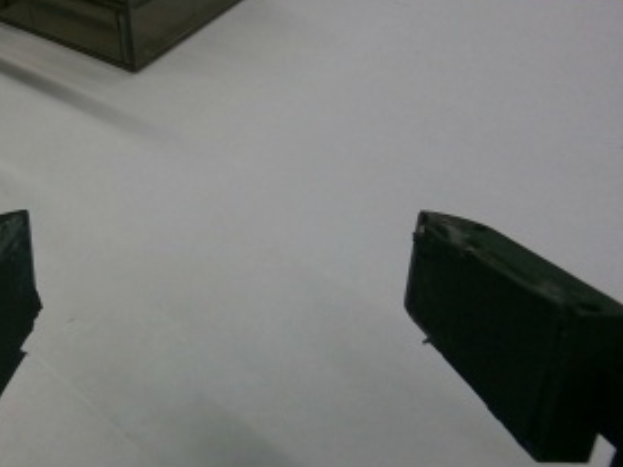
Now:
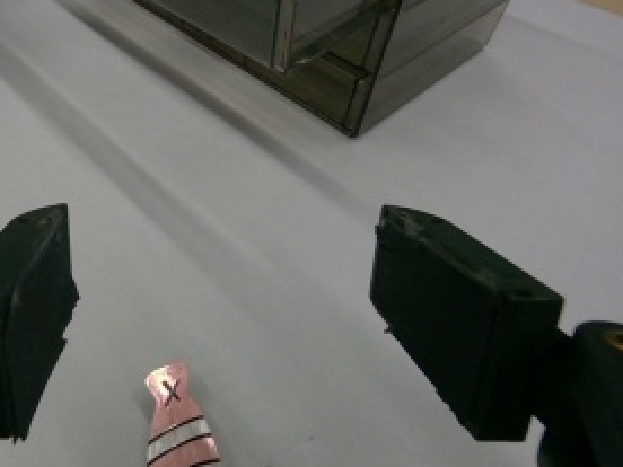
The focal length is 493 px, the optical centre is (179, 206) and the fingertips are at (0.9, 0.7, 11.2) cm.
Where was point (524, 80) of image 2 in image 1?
[292, 9]
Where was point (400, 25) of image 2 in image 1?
out of view
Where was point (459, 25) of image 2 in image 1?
out of view
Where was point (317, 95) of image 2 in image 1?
[102, 44]
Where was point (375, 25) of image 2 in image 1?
out of view
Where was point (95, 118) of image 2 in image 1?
out of view
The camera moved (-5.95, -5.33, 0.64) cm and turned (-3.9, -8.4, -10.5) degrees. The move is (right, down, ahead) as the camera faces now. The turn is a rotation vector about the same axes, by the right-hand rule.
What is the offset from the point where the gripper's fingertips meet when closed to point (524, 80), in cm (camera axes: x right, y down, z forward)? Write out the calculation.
In image 1: (292, 9)
Lens distortion: small
Corrected for the turn = (292, 9) rotated by (3.9, 8.4, 10.5) degrees = (417, -9)
Disparity in x = 417 - 524 = -107 px
Pixels from centre = 417 - 179 = 238 px
Depth = (focal length · move right - pixels from centre · move ahead) / disparity = (493 · (-5.95) - 238 · 0.64) / (-107) = (-2933.35 - 152.32) / (-107) = -3085.67 / (-107) = 28.8 cm
Right of the camera ≈ 20.4 cm
Down from the camera ≈ -7.5 cm
Offset = (right, down, depth) - fingertips = (20.4, -7.5, 28.8) - (0.9, 0.7, 11.2) = (19.5, -8.2, 17.6) cm
Between the fingers? no
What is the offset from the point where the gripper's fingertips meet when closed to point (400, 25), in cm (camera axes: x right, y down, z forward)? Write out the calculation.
In image 1: out of view, so can't triangulate
Estimated depth ≈ 20.7 cm
Right of the camera ≈ 9.4 cm
Down from the camera ≈ -7.7 cm
Offset = (right, down, depth) - fingertips = (9.4, -7.7, 20.7) - (0.9, 0.7, 11.2) = (8.5, -8.4, 9.5) cm
Between the fingers? no
